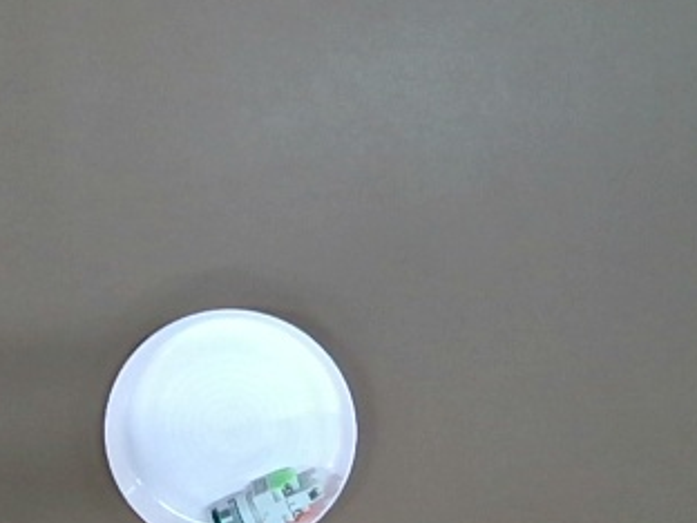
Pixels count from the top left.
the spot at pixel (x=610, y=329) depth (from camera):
26.1 inches
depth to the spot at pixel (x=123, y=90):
24.0 inches
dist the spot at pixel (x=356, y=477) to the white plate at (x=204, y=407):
5.0 inches
